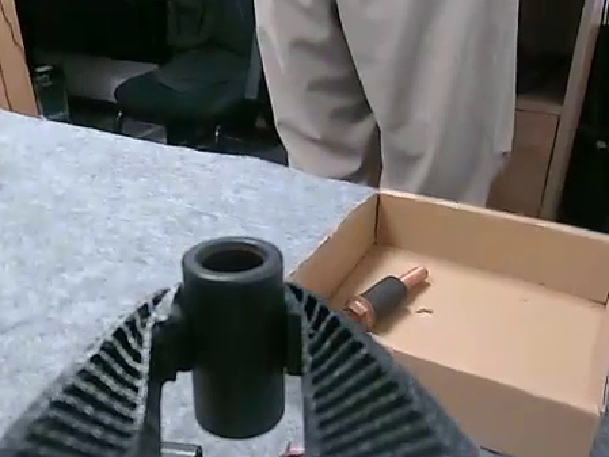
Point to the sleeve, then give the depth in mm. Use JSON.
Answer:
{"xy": [233, 332], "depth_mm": 120}

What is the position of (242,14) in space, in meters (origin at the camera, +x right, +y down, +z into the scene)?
(-0.149, -0.513, 1.459)

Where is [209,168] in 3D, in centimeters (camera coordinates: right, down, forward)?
(-8.1, -5.1, 52.3)

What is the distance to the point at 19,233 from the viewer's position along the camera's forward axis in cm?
43.2

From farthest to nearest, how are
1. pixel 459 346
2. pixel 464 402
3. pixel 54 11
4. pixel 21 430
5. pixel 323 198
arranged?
pixel 54 11 > pixel 323 198 > pixel 459 346 > pixel 464 402 > pixel 21 430

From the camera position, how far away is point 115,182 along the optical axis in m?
0.501

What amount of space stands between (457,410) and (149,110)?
4.328ft

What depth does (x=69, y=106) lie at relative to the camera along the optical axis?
1944 mm

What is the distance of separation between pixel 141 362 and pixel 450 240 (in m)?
0.316

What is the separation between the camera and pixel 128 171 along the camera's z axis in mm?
518

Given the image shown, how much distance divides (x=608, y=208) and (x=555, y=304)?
3.710ft

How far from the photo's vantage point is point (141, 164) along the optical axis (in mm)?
532

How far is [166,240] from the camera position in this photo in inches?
16.60

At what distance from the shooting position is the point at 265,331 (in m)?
0.123

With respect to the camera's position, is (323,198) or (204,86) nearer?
(323,198)

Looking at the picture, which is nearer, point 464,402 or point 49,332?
point 464,402

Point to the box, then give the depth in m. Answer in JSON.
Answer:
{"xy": [529, 332], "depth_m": 0.338}

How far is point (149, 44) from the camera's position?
1752mm

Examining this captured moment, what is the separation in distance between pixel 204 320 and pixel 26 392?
22.3 centimetres
